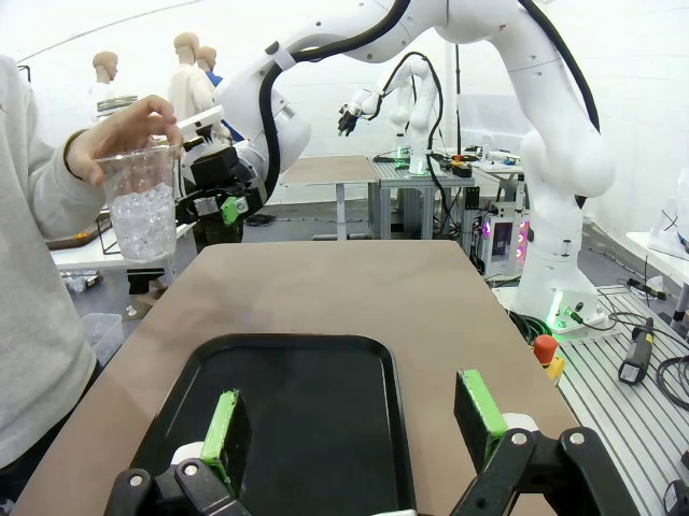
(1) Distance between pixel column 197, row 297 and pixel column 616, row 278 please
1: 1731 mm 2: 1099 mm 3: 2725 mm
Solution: 3
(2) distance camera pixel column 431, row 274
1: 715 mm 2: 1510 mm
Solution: 1
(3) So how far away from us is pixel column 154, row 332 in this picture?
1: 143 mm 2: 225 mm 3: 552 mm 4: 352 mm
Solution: 3
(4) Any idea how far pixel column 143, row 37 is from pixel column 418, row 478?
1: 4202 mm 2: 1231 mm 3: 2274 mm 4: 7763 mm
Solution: 1
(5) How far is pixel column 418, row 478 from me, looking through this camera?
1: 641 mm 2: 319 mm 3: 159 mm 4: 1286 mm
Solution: 2
